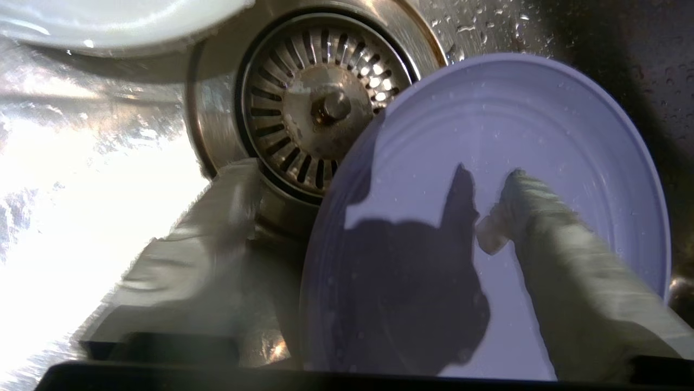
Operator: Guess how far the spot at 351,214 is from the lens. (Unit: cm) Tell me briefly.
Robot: The spot at 351,214 sits 14.1 cm from the camera.
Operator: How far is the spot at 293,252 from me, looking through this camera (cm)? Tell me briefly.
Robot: The spot at 293,252 lies at roughly 15.8 cm from the camera.
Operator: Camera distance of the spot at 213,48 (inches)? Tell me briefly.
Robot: Looking through the camera, the spot at 213,48 is about 5.5 in away.
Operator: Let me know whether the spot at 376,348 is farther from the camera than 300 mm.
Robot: No
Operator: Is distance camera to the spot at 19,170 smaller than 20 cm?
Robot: Yes
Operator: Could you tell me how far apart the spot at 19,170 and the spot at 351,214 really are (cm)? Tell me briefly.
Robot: The estimated distance from the spot at 351,214 to the spot at 19,170 is 11.4 cm.
